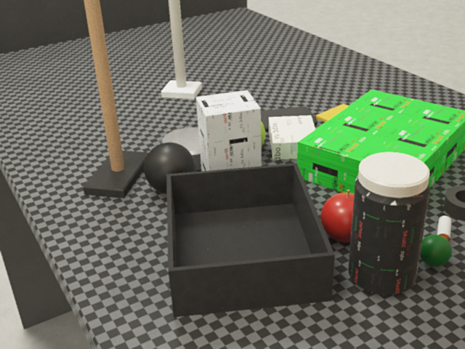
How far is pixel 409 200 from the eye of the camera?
0.554 m

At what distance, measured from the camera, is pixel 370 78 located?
1.138 meters

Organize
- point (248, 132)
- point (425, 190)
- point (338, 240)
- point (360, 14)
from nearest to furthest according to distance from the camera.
point (425, 190)
point (338, 240)
point (248, 132)
point (360, 14)

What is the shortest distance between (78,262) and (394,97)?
1.757ft

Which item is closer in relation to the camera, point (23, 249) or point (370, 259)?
point (370, 259)

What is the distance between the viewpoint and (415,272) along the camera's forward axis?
24.07 inches

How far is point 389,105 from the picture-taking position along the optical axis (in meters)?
0.891

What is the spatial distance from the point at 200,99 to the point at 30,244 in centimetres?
101.7

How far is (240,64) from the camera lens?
4.054 feet

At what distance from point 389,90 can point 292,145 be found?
1.049 ft

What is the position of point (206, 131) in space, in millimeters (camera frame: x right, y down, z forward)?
(-32, -53, 740)

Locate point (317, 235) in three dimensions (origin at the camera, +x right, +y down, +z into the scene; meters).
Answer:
(0.091, 0.065, 0.629)

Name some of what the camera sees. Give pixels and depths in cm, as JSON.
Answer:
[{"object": "jar", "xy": [388, 222], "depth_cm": 56.4}]

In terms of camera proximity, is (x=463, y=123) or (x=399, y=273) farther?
(x=463, y=123)

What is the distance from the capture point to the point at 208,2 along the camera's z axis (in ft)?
5.151

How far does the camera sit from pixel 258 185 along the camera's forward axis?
747 mm

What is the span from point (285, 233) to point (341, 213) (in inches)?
3.13

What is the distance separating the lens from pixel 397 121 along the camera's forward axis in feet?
2.763
